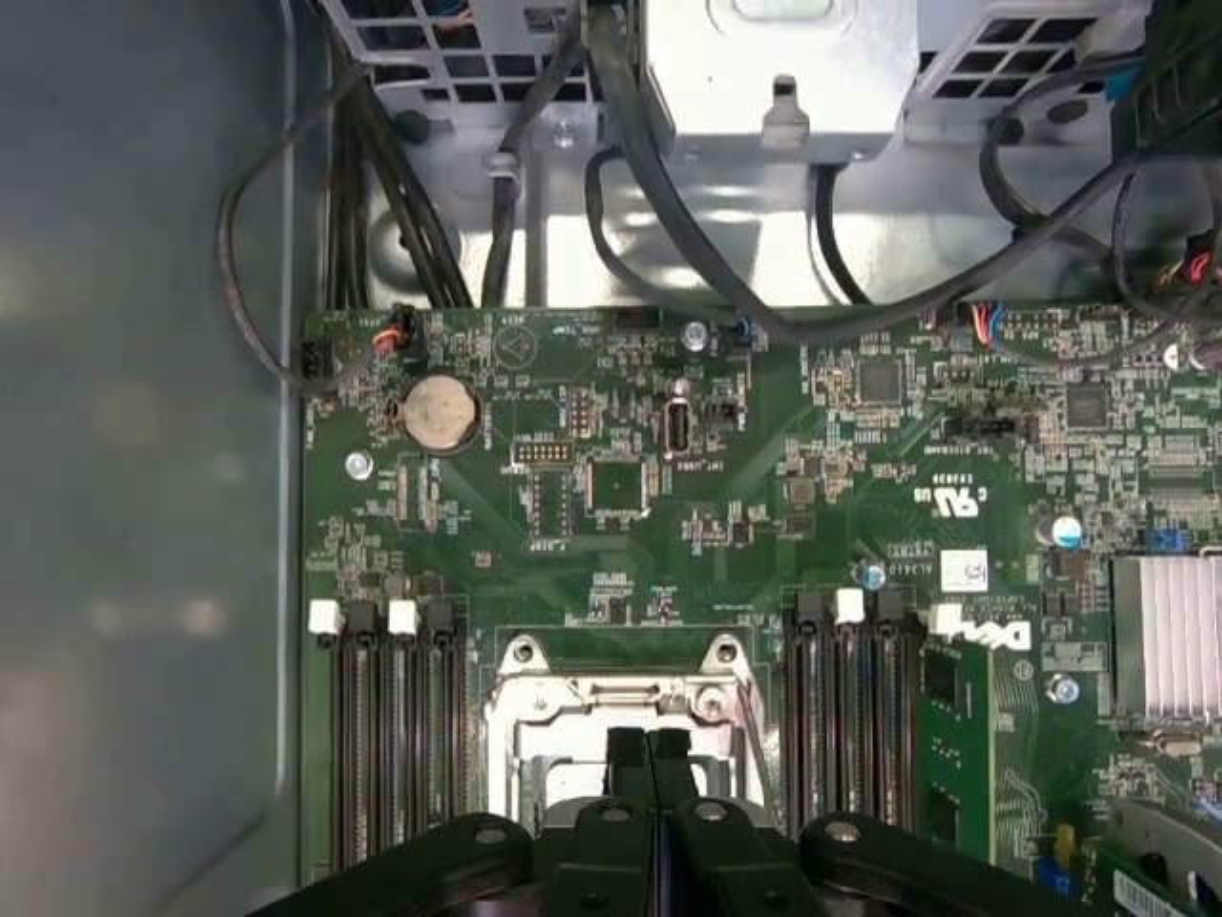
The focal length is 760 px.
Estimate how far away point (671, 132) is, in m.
0.134
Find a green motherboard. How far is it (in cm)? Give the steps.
Position in the image: (842, 564)
Endpoints: (305, 591), (1162, 607)
Size in pixels = √((1162 − 305)² + (607 − 591)²) = 857 px
Physical size ≈ 23.1 cm
Depth = focal length × physical size ÷ size in pixels = 760 × 23.1 ÷ 857 = 20.5 cm
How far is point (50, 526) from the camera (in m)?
0.123
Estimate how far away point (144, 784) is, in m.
0.146
